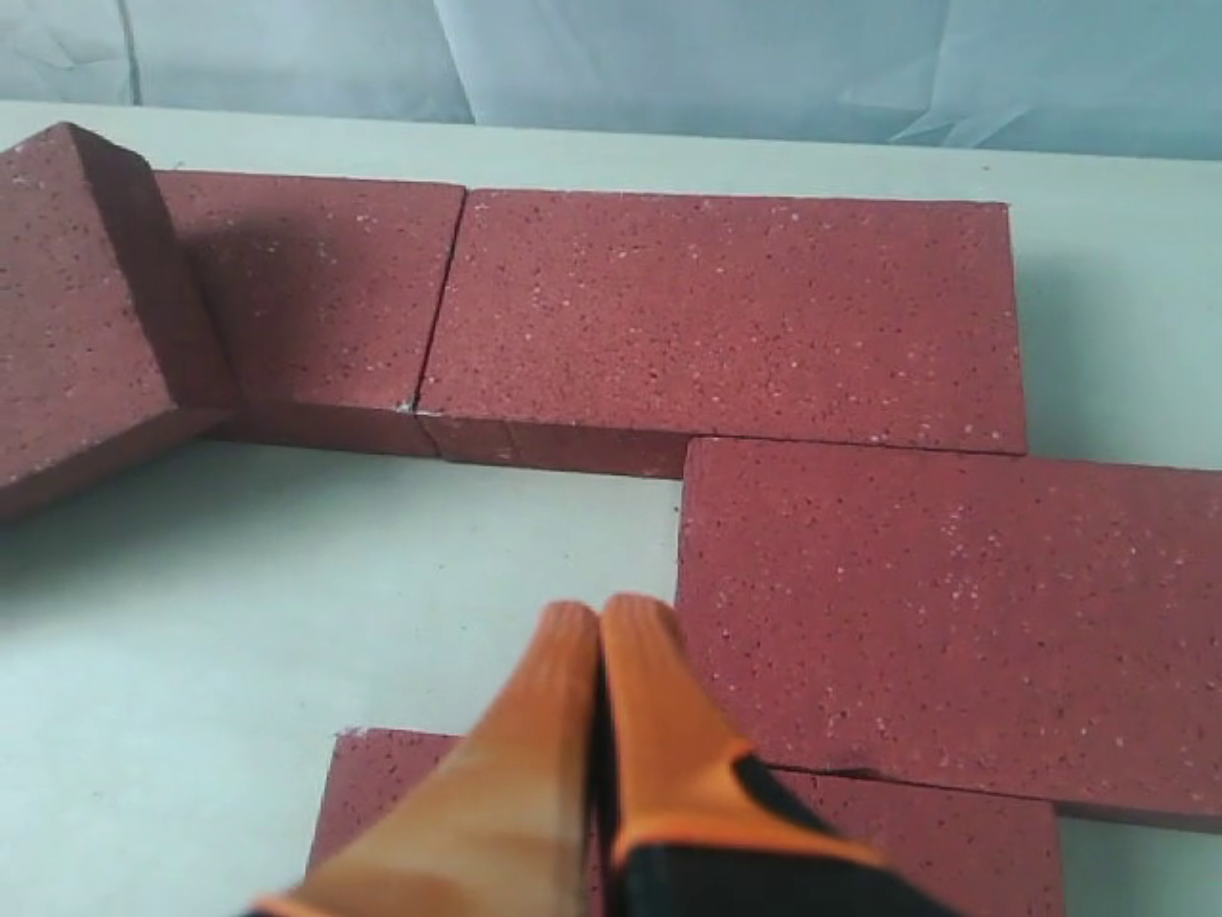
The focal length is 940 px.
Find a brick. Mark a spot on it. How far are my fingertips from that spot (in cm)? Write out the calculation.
Where the fingertips would meet: pixel (604, 670), depth ≈ 12.0 cm
Brick: pixel (111, 362), depth ≈ 34.6 cm
Ahead = object depth − fingertip depth = 34.6 − 12.0 = 22.6 cm
Right of the fingertips ≈ -18.0 cm
Down from the fingertips ≈ -5.3 cm
Total distance = √(ahead² + right² + down²) = √(22.6² + (-18.0)² + (-5.3)²) = 29.4 cm
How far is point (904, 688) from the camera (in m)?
0.315
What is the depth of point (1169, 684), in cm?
30.7
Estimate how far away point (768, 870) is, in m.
0.064
